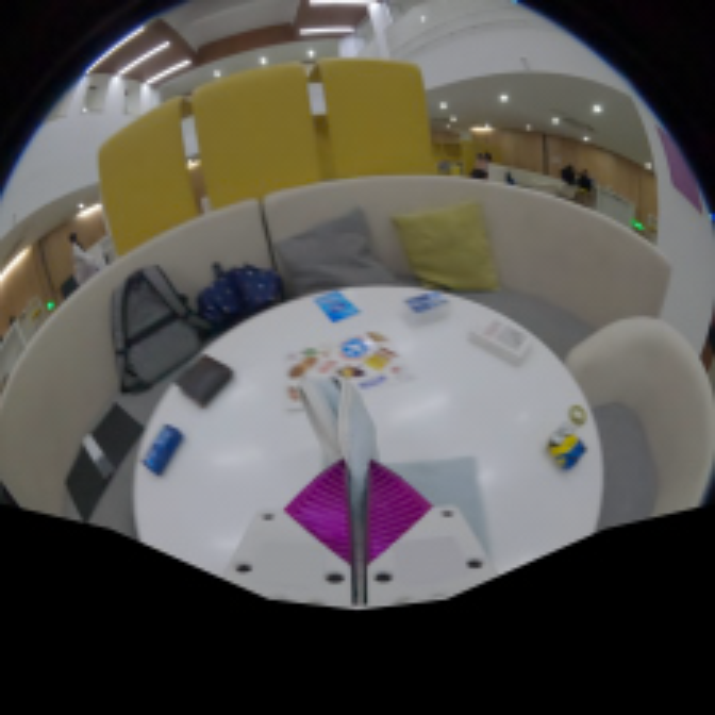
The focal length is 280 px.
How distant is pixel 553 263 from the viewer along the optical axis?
941 mm

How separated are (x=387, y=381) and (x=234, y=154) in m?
1.25

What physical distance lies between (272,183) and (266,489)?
1.30 meters

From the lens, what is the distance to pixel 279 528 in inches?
3.34

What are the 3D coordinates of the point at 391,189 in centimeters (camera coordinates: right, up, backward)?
(15.0, 75.7, -110.4)

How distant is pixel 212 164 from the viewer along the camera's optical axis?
0.92 meters

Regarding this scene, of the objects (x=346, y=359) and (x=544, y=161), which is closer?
(x=346, y=359)

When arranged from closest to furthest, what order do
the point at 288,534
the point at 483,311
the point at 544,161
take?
the point at 288,534 → the point at 483,311 → the point at 544,161

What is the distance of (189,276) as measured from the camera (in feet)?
3.53

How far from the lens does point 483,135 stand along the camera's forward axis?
6.17m

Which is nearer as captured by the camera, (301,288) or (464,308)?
(464,308)

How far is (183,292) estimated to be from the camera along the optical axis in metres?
1.09

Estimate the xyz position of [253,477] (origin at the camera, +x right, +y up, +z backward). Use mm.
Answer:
(-151, -175, -358)

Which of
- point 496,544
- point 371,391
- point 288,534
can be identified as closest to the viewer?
point 288,534

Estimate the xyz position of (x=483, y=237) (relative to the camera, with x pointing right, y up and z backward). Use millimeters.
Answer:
(560, 530, -1077)

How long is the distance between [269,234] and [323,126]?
25.72 inches

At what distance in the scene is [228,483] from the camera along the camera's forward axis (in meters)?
0.35

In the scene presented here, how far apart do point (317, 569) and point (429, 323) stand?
0.55m

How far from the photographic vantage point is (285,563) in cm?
6.8

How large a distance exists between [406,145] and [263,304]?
1.13 metres

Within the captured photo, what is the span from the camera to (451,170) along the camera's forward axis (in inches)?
263.71

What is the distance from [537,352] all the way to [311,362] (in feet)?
1.48
